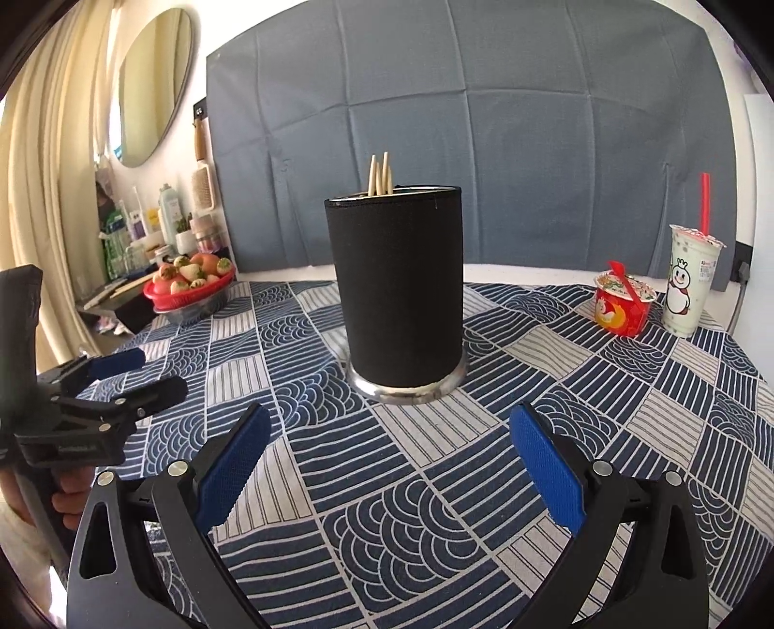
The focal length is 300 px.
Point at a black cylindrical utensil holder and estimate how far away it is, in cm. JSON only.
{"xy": [396, 245], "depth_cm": 18.5}
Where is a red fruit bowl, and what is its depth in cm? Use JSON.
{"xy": [162, 302], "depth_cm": 37.0}
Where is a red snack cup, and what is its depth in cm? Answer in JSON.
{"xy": [617, 311], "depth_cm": 26.6}
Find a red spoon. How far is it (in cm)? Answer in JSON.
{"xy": [619, 269], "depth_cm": 30.2}
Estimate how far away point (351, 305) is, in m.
0.224
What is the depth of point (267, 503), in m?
0.157
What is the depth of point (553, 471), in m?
0.072
